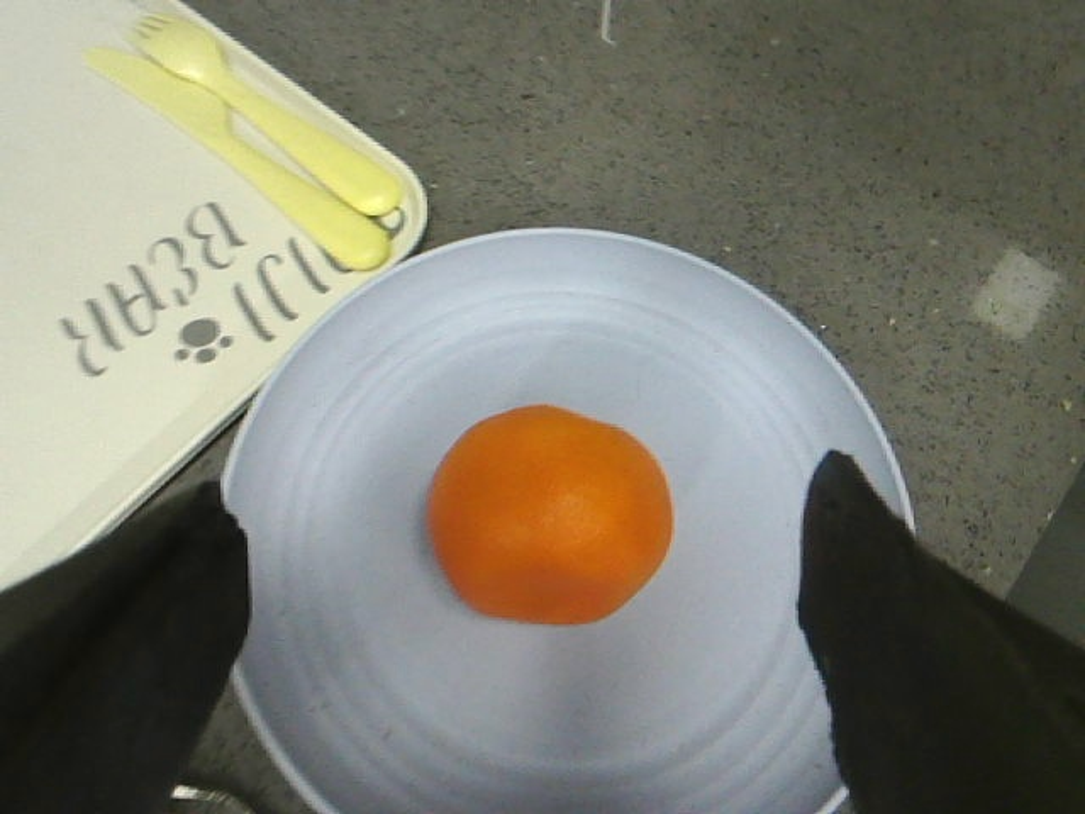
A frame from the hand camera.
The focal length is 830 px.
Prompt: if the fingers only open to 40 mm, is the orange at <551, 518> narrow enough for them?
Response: No.

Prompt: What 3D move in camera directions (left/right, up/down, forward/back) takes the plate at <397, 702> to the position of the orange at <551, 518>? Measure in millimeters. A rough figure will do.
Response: Right by 49 mm, up by 68 mm, back by 48 mm.

